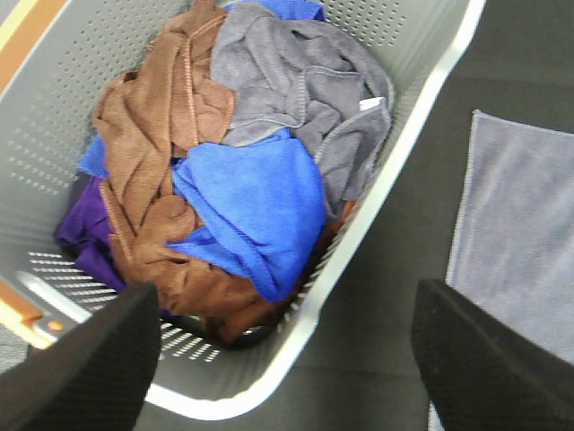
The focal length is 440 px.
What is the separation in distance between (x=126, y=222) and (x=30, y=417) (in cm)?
34.9

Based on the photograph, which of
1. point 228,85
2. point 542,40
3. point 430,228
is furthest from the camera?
point 542,40

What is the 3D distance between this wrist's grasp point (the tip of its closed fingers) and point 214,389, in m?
0.184

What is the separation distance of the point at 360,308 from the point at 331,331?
0.121ft

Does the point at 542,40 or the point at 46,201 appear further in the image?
the point at 542,40

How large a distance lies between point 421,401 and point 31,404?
432mm

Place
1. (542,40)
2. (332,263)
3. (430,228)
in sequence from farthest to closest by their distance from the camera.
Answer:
(542,40), (430,228), (332,263)

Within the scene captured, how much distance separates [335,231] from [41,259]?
25.4 centimetres

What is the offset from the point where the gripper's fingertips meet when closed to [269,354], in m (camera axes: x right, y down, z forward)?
(-0.011, 0.075, 0.180)

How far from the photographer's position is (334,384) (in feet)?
1.408

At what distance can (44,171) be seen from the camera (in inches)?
15.16

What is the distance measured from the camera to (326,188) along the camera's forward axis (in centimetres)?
41.4

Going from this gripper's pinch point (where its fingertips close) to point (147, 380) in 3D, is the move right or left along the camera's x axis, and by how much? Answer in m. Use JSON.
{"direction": "left", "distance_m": 0.034}

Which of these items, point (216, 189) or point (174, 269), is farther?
point (216, 189)

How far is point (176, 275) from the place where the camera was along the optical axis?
14.70 inches

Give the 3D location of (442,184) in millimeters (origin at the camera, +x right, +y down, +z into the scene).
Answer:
(169, -12, 476)

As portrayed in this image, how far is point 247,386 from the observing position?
260 millimetres

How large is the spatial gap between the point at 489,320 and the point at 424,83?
0.272 m

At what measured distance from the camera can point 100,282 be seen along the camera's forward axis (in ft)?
1.340

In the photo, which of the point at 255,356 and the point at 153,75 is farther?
the point at 153,75

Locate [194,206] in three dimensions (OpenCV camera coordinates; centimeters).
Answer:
(-8.5, 1.0, 41.1)

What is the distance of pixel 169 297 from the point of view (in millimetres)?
379

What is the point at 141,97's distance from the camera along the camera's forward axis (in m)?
0.417

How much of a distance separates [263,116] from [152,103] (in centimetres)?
10.4

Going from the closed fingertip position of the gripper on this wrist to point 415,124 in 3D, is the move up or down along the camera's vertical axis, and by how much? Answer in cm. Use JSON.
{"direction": "up", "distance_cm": 8.4}

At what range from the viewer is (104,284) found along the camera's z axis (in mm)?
405

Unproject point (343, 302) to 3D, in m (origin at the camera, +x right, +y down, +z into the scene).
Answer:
(0.059, 0.107, 0.447)
